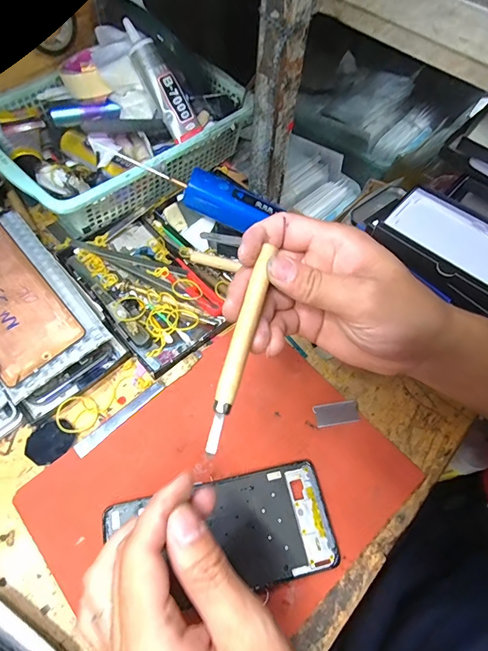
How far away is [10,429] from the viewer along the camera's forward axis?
0.319 m

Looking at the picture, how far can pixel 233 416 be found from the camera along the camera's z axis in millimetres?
331

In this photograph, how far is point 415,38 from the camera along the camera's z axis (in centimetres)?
26.6

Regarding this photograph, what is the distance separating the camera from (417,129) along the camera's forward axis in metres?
0.675

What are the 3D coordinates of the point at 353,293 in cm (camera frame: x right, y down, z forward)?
(6.1, -1.8, 21.8)

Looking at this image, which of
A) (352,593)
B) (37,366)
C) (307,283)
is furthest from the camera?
(37,366)

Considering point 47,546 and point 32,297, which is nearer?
point 47,546

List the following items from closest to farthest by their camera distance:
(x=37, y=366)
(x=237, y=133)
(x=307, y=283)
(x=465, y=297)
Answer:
(x=307, y=283) < (x=37, y=366) < (x=465, y=297) < (x=237, y=133)

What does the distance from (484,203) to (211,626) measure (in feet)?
1.540

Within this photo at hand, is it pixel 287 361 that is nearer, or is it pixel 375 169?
pixel 287 361

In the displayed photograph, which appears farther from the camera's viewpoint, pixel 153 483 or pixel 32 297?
pixel 32 297

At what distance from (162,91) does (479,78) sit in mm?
287

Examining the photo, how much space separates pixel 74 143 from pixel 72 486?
344 millimetres

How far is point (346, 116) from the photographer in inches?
25.74

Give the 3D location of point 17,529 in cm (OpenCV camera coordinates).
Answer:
(-16.7, 15.0, 28.9)

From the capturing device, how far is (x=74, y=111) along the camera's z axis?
0.410 m

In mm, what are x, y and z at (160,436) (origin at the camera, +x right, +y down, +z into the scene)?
(-68, 91, 322)

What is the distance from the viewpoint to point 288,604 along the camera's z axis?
0.883ft

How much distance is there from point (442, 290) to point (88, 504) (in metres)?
0.391

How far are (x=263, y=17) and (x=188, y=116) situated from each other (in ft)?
0.455

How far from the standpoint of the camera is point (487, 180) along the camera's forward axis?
416mm

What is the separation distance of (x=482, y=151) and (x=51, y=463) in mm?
487

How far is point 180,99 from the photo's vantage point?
1.335 feet
